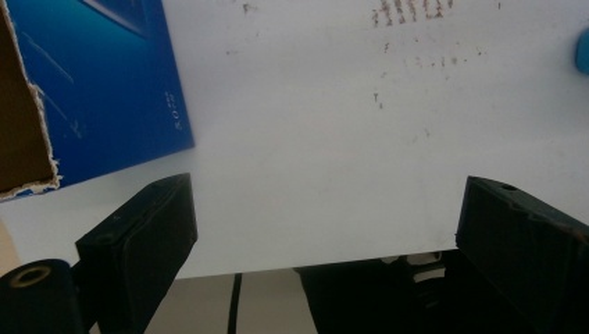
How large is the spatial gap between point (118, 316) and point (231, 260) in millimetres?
265

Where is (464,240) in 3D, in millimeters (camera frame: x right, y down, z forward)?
(51, 22, 90)

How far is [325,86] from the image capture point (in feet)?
0.922

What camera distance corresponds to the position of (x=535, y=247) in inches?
2.53

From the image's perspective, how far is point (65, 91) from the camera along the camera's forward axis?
0.147 metres

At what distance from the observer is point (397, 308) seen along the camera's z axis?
0.457 meters

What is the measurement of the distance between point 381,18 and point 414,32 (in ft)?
0.107

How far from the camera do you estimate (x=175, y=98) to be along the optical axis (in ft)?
0.878

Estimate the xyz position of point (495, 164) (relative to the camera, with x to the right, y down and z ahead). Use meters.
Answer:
(0.194, -0.002, 0.287)

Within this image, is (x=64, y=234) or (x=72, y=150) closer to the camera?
(x=72, y=150)

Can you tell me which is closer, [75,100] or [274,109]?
[75,100]

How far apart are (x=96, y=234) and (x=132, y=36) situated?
0.662 feet

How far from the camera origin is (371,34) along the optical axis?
0.271m

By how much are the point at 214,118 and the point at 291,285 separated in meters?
0.891

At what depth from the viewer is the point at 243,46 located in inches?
10.94

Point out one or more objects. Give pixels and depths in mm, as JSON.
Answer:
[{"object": "box", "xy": [104, 89], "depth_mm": 177}]

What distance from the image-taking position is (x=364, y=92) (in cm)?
28.0

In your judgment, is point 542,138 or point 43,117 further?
point 542,138
